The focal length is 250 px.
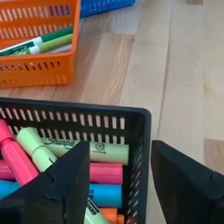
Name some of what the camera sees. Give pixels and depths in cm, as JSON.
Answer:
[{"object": "black tray", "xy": [136, 135], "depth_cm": 20.6}]

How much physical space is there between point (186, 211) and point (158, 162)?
2.4 centimetres

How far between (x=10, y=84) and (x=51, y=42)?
0.07 metres

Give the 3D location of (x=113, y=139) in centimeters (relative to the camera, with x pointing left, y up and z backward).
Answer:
(-0.1, -2.5, -22.1)

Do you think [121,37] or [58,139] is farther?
[121,37]

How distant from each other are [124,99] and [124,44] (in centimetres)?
9.1

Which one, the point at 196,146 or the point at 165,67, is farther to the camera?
the point at 165,67

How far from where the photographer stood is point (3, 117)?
218 mm

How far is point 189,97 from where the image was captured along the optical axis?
265 millimetres

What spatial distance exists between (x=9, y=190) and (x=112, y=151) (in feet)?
0.30

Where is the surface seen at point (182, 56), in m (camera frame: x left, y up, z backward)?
(-0.086, 0.068, -0.301)

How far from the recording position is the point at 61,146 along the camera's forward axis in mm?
215

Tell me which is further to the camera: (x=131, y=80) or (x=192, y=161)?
(x=131, y=80)

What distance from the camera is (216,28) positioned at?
32.8 cm

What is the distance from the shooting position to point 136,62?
0.981ft

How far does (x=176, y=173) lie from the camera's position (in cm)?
8.0

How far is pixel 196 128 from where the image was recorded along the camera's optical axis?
24.3cm

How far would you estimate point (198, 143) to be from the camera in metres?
0.23
